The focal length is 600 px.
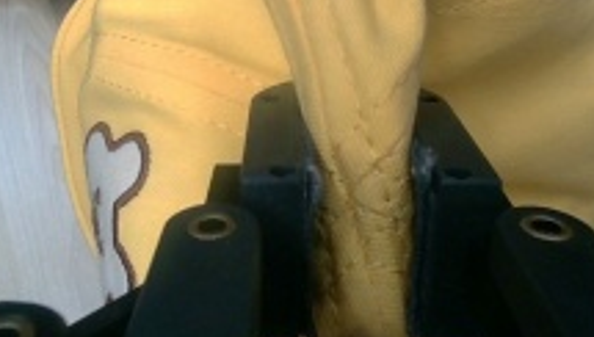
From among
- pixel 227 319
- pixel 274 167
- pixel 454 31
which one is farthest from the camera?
pixel 454 31

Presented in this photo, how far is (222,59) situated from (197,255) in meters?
0.065

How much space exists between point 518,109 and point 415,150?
54mm

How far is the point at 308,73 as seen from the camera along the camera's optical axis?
0.287 feet

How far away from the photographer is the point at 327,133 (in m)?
0.088

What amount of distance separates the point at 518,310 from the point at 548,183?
0.081 meters

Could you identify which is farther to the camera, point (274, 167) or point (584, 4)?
point (584, 4)

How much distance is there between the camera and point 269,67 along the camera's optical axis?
0.122 metres

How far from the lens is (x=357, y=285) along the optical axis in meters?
0.091

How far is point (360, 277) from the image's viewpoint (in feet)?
0.298

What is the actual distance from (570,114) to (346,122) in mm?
70

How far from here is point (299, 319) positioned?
86 millimetres

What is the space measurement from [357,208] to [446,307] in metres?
0.018

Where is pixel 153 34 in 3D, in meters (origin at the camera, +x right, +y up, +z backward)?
(-0.032, 0.030, -0.130)

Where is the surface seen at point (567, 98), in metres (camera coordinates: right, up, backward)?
(0.060, 0.016, -0.132)

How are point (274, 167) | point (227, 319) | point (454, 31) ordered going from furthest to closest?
point (454, 31)
point (274, 167)
point (227, 319)

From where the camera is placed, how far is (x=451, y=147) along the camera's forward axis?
0.289 ft

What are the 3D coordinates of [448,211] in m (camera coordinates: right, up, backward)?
(0.020, -0.006, -0.081)

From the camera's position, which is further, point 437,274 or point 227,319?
point 437,274

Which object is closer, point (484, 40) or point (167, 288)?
point (167, 288)

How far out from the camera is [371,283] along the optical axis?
3.56 inches

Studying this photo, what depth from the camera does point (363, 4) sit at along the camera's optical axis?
8.5cm
